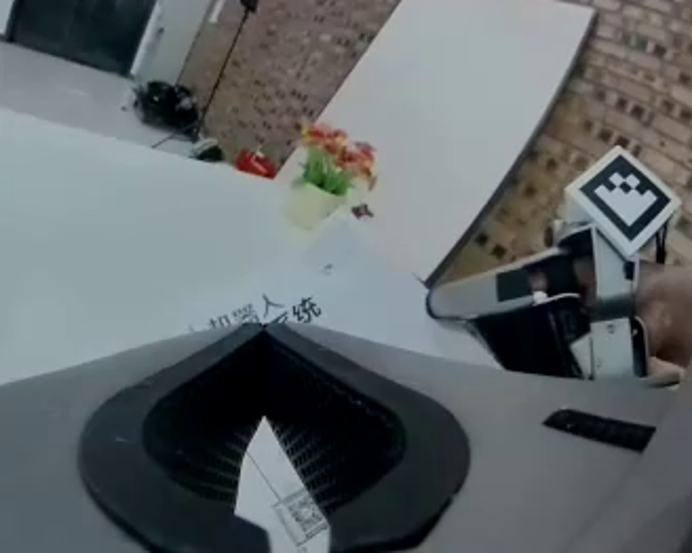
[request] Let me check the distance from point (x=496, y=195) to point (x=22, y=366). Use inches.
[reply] ~45.6 inches
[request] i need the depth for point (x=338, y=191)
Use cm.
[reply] ~59.2 centimetres
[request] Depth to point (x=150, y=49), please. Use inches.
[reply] ~112.1 inches
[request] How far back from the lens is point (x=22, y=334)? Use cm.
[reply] ~16.3 centimetres
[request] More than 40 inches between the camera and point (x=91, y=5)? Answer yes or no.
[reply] yes
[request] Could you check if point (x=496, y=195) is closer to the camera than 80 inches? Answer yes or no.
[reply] yes
